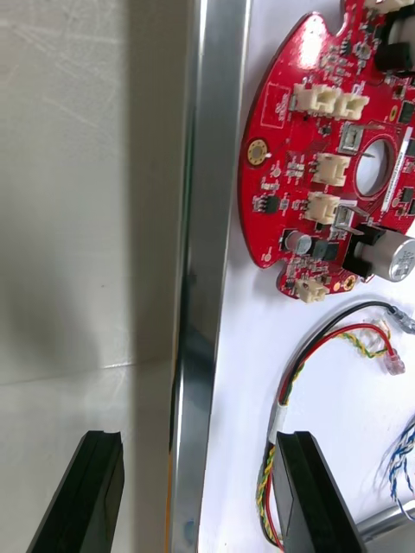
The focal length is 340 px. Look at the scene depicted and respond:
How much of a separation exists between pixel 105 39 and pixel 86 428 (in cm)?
12.0

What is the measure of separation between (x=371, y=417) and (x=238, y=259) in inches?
5.80

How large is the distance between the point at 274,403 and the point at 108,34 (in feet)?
0.491

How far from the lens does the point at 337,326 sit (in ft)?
0.499

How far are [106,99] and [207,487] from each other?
0.168 meters

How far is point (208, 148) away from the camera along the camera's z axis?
0.274 ft

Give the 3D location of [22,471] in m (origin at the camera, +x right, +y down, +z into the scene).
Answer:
(-0.062, 0.068, 0.118)

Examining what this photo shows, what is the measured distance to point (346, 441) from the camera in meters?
0.197

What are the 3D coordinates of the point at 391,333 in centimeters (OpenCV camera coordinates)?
(9.6, 2.9, 17.1)

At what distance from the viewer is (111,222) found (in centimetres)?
9.6

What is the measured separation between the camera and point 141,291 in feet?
0.354

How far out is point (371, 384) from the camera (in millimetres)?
182

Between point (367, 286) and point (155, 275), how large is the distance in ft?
0.318

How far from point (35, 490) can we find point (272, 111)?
152 millimetres

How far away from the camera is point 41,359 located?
4.11 inches

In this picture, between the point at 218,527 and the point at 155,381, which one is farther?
the point at 218,527

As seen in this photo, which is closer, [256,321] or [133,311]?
[133,311]

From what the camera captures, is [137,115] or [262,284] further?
[262,284]

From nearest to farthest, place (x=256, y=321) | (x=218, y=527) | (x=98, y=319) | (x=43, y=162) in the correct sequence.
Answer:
(x=43, y=162) → (x=98, y=319) → (x=256, y=321) → (x=218, y=527)

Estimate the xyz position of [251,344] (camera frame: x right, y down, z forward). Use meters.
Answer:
(0.020, 0.027, 0.136)

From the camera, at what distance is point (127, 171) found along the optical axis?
0.092 m

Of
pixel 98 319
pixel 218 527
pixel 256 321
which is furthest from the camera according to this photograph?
pixel 218 527

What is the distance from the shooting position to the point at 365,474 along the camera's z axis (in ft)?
0.736
